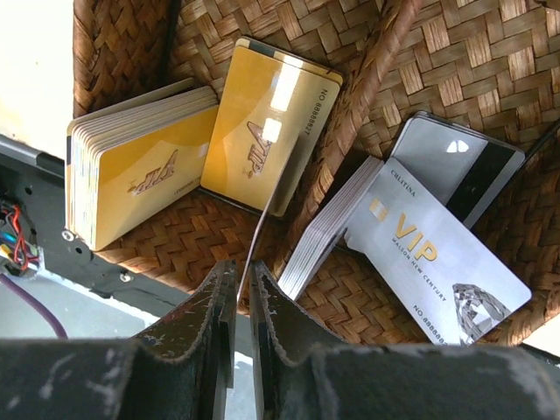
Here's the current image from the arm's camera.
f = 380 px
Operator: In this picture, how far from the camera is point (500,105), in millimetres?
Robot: 178 mm
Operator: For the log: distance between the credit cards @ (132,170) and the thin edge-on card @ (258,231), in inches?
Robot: 3.3 in
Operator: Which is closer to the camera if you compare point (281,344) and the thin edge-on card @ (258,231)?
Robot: Point (281,344)
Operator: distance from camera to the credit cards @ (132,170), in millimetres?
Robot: 157 mm
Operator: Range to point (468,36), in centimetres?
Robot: 16.5 cm
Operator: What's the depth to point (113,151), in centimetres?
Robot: 14.0 cm
